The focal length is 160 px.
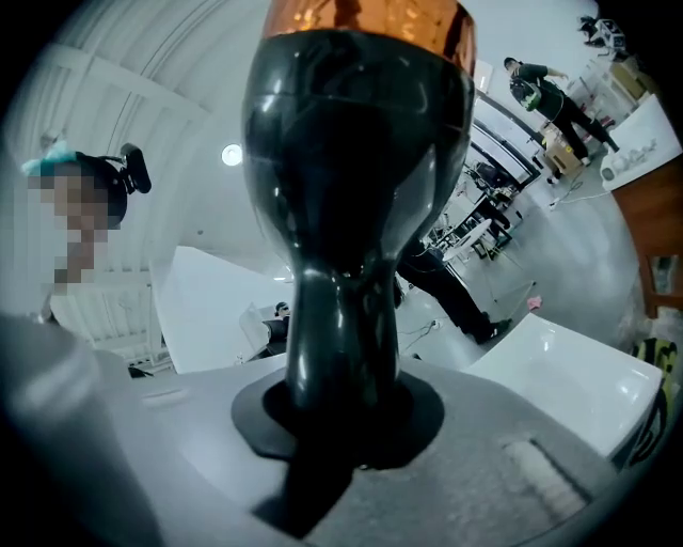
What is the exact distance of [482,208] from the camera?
185.1cm

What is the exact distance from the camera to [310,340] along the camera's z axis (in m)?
0.06

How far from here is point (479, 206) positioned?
185.0cm

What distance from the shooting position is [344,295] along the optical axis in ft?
0.21

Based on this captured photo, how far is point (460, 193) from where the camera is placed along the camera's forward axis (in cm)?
192.5

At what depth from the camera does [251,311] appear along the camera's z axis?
91.18 inches

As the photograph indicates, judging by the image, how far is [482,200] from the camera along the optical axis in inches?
70.11
